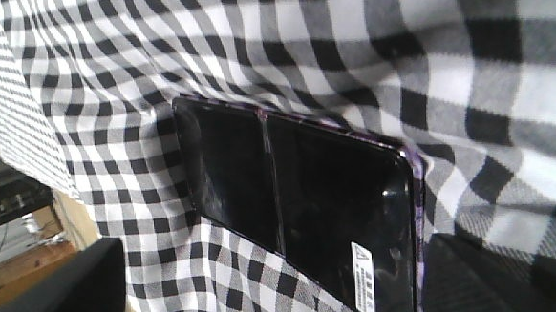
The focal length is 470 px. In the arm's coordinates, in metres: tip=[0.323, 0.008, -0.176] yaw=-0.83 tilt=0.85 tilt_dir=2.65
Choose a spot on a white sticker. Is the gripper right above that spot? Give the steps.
White sticker: pixel (362, 277)
Where the gripper would land: (375, 200)
Offset right in the picture ≈ 0.002 m
Offset up in the picture ≈ -0.030 m
Picture right, in the arm's axes = (cos(yaw), sin(yaw)) = (cos(-0.83), sin(-0.83)) = (0.675, -0.738)
Picture up, in the arm's axes = (-sin(yaw), cos(yaw)) = (0.738, 0.675)
Move = offset right × picture right + offset up × picture up = 0.002 × (0.675, -0.738) + (-0.030) × (0.738, 0.675) = (-0.021, -0.022) m
Goal = tip + move = (0.323, 0.008) + (-0.021, -0.022) = (0.302, -0.014) m
Length of the move = √((-0.021)² + (-0.022)²) = 0.030 m
Lined up (within 0.02 m)? 0.030 ≥ 0.02, so no
